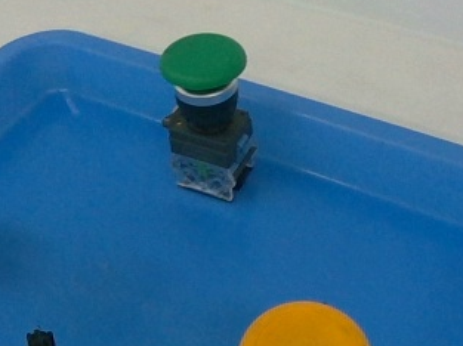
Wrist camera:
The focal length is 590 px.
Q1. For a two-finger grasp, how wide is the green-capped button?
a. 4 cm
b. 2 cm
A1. a.

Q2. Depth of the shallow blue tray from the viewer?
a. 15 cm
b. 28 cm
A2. b.

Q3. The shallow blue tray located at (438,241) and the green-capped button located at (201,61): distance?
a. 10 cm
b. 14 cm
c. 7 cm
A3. b.

